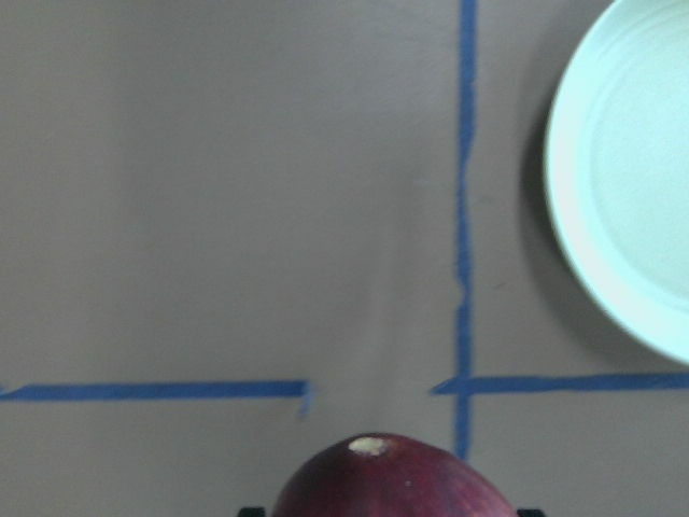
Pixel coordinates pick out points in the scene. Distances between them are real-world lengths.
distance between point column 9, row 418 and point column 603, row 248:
36.1 cm
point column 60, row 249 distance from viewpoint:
29.5 cm
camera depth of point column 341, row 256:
29.5 cm
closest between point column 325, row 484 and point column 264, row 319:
point column 325, row 484
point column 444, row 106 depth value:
29.5 cm
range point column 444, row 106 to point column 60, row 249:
24.3 cm
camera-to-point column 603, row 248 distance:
28.0 cm
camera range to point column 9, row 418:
29.5 cm
